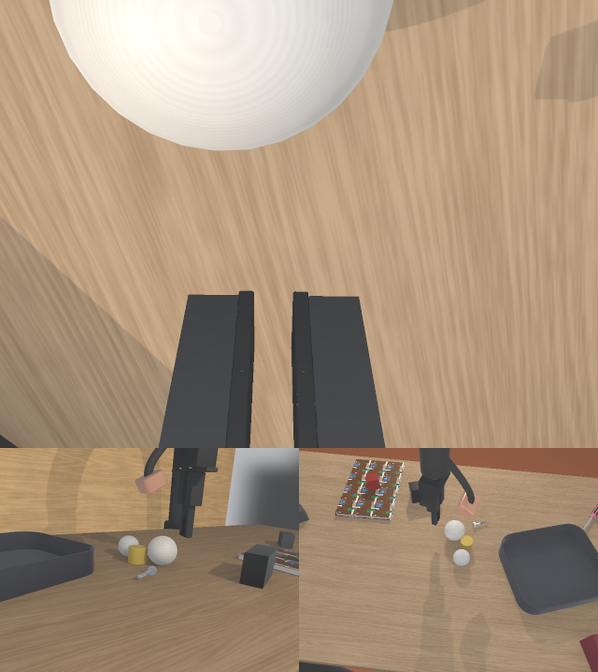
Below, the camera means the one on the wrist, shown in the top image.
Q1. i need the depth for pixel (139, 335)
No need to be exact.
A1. Around 6 in

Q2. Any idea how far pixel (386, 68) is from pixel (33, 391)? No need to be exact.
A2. Around 5 in

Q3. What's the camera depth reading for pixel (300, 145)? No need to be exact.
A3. Around 5 in

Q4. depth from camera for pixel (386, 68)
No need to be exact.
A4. Around 5 in

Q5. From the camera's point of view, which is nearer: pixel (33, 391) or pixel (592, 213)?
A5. Pixel (592, 213)

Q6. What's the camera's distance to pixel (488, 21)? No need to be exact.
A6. Around 5 in

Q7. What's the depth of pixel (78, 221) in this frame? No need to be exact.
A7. Around 6 in

